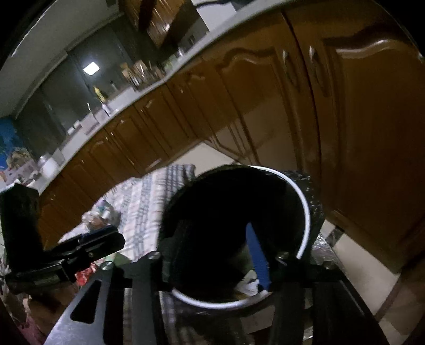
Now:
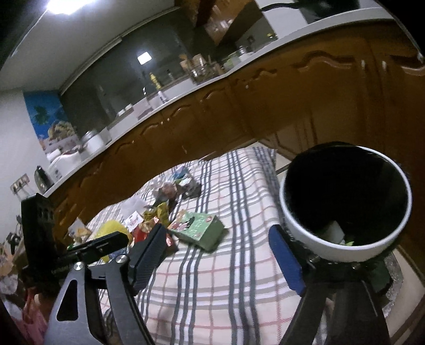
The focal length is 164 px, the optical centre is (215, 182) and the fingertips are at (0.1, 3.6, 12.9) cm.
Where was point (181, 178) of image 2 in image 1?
[103, 212]
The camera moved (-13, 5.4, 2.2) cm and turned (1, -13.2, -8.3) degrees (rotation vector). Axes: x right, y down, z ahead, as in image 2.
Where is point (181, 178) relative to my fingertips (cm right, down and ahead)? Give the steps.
Match in image 1: (103, 212)
Lens distortion: too large to triangulate
Depth ≈ 37.7 cm
Right of the camera = (x − centre x) × depth / focal length = (181 − 215) × 37.7 / 164 = -7.8 cm
Down from the camera = (y − centre y) × depth / focal length = (178 − 182) × 37.7 / 164 = -0.9 cm
Offset = (right, down, depth) − fingertips = (-7.8, -0.9, 37.7) − (0.1, 3.6, 12.9) = (-7.9, -4.5, 24.8) cm
Is that point where the fingertips would close? no
